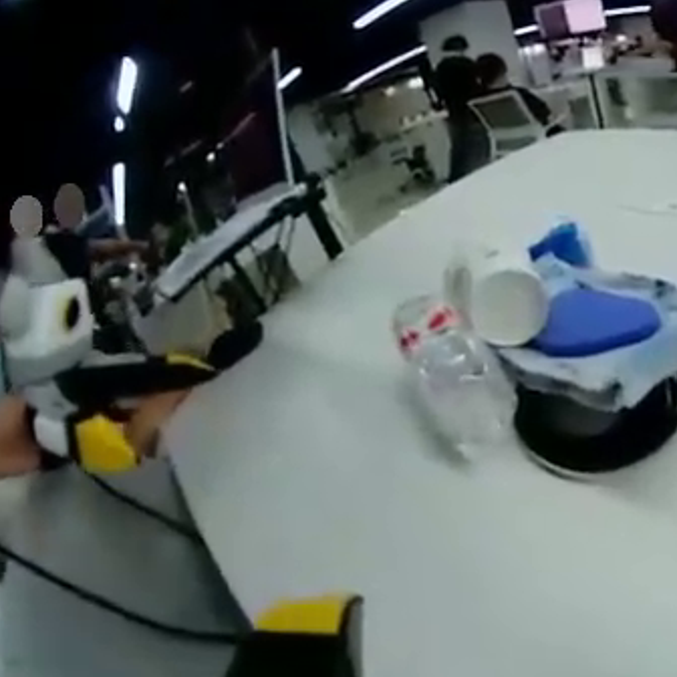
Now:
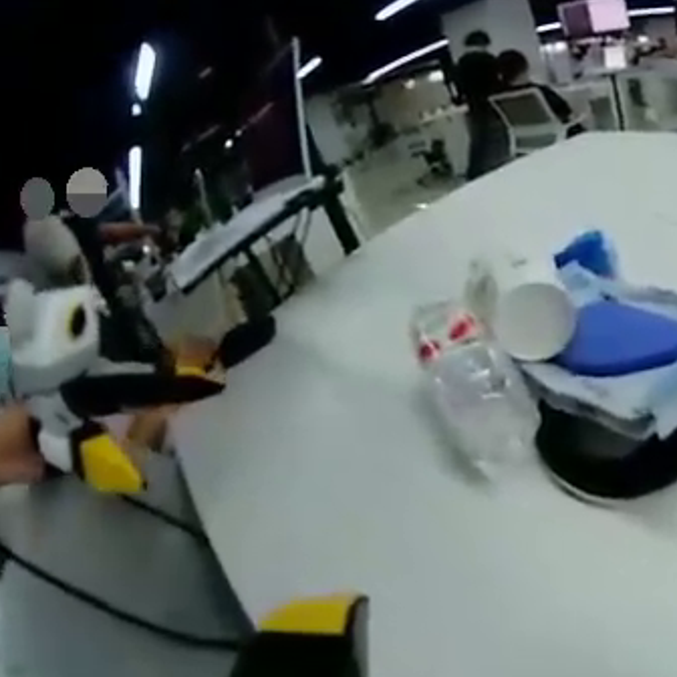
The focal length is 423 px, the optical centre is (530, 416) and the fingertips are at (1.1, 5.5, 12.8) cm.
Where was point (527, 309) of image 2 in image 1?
[502, 297]
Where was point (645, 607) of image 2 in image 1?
[625, 580]
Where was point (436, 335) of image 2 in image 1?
[415, 326]
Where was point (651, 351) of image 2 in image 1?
[623, 330]
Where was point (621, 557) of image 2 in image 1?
[599, 530]
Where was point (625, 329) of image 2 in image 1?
[598, 312]
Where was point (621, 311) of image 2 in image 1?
[595, 296]
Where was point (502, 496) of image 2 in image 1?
[483, 476]
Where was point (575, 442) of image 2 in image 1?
[551, 421]
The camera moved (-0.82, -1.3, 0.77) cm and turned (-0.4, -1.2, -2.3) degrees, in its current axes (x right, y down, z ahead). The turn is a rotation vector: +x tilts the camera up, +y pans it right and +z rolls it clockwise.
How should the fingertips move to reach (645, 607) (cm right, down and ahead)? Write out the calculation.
Same point in image 1: (625, 580)
Lens distortion: too large to triangulate
Estimated depth: about 18.1 cm
Right of the camera: about 5.5 cm
Down from the camera: about 9.0 cm
From the fingertips = (right, down, depth) - fingertips = (5.5, 9.0, 18.1) - (1.1, 5.5, 12.8) = (4.4, 3.5, 5.3) cm
Between the fingers? no
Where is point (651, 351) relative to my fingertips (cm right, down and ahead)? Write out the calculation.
Same point in image 1: (623, 330)
Lens distortion: small
Corrected for the turn = (623, 330) rotated by (0.4, 1.2, 2.3) degrees = (636, 330)
Shift in y = 330 - 351 = -21 px
Pixels from centre = 330 - 416 = -86 px
Depth = (focal length * move down - pixels from centre * move ahead) / shift = (423 * (-1.3) - (-86) * 0.77) / (-21) = (-549.9 - (-66.22)) / (-21) = -483.68 / (-21) = 23.0 cm
Right of the camera: about 6.8 cm
Down from the camera: about -3.7 cm
From the fingertips = (right, down, depth) - fingertips = (6.8, -3.7, 23.0) - (1.1, 5.5, 12.8) = (5.7, -9.2, 10.2) cm
Between the fingers? no
